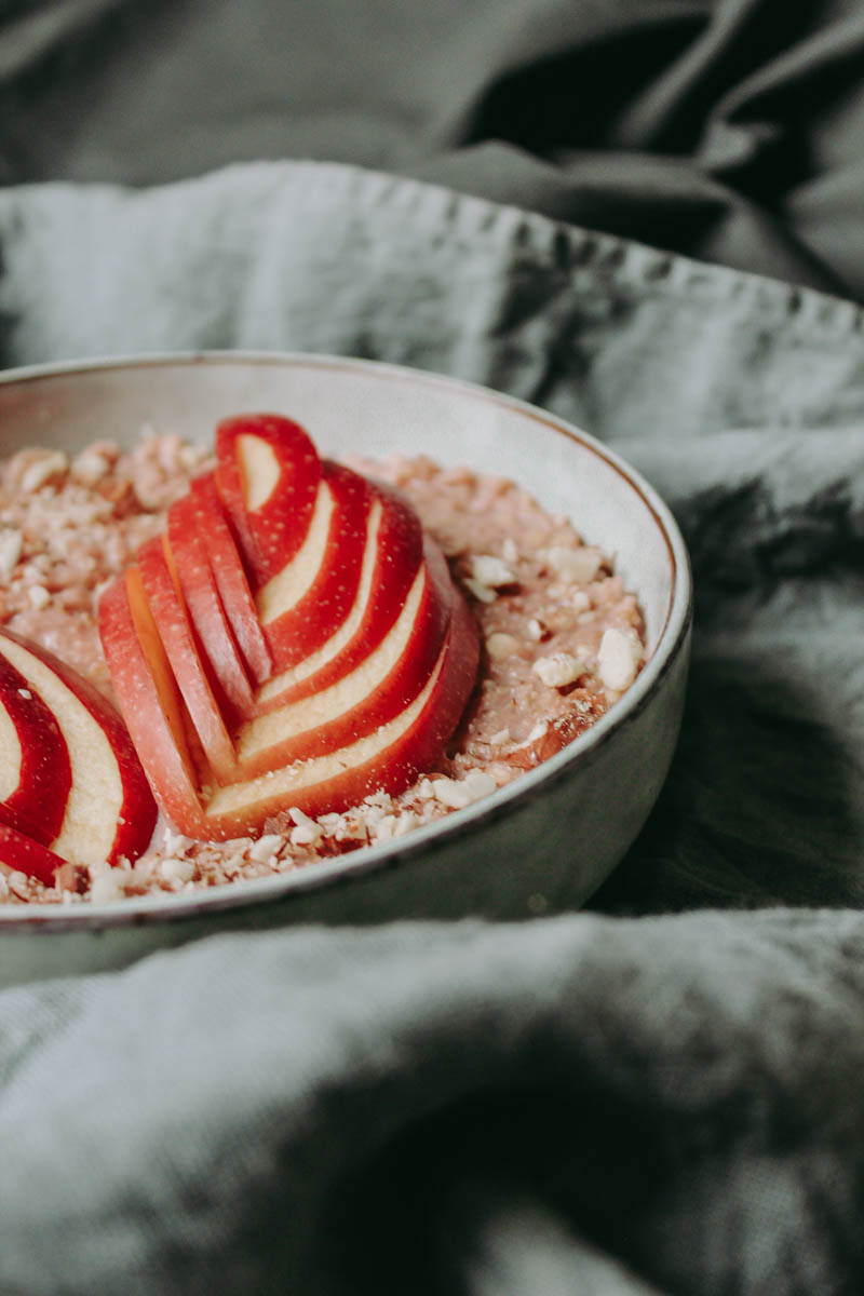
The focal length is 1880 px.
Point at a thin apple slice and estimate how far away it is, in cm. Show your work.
Position in the image: (359, 757)
Edges: (190, 835), (475, 672)
Size in pixels = sqrt((475 - 190)^2 + (835 - 672)^2) = 328 px
Actual size ≈ 5.7 cm
Depth = focal length * actual size / size in pixels = 1880 * 5.7 / 328 = 32.7 cm
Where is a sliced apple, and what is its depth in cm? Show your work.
Position in the image: (313, 630)
Edges: (247, 832), (313, 447)
Size in pixels = sqrt((313 - 247)^2 + (832 - 447)^2) = 391 px
Actual size ≈ 7.0 cm
Depth = focal length * actual size / size in pixels = 1880 * 7.0 / 391 = 33.7 cm
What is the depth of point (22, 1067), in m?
0.27
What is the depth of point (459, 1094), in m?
0.27
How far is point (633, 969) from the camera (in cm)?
27.4
